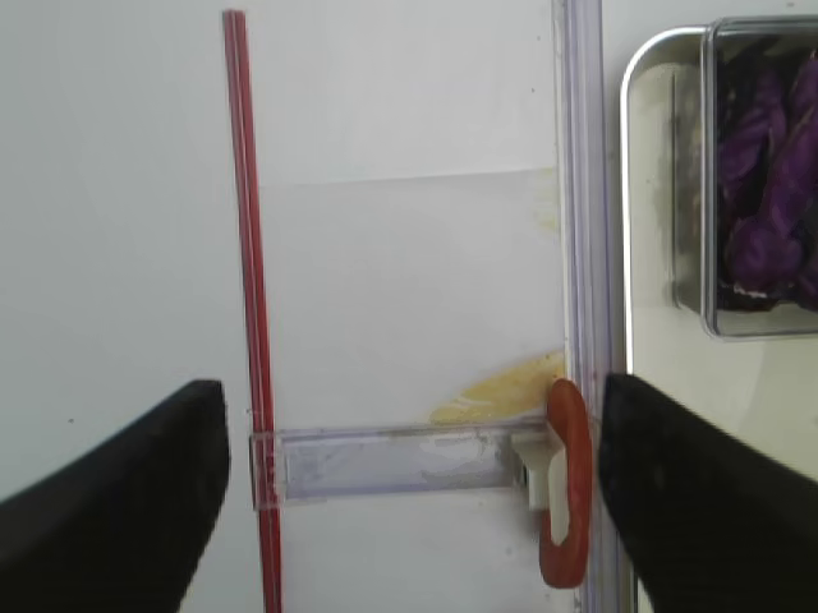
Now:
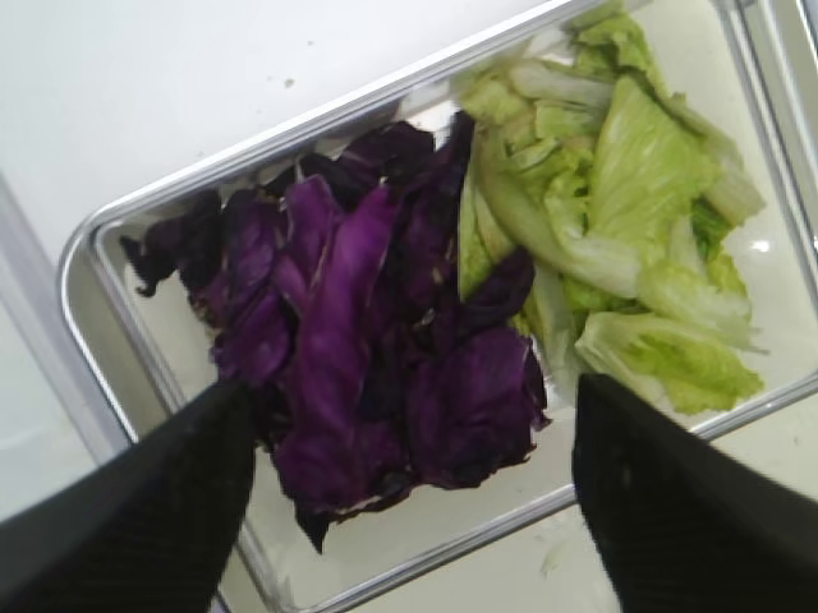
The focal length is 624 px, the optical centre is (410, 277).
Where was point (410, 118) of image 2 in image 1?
out of view
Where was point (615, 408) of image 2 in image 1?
on the gripper
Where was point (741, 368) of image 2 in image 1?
out of view
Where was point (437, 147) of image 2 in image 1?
out of view
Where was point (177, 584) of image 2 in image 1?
on the gripper
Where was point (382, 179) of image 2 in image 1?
out of view
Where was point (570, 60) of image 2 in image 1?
out of view
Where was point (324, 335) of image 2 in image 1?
[790, 164]
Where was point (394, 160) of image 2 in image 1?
out of view
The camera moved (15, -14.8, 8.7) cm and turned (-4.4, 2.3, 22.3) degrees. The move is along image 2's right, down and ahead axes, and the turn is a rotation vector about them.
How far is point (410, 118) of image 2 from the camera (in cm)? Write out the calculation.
Same point in image 1: out of view, so can't triangulate
Estimated depth ~ 21.4 cm
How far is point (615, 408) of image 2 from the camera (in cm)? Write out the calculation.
Same point in image 1: it moves with the camera, so can't triangulate
Estimated depth ~ 10.1 cm
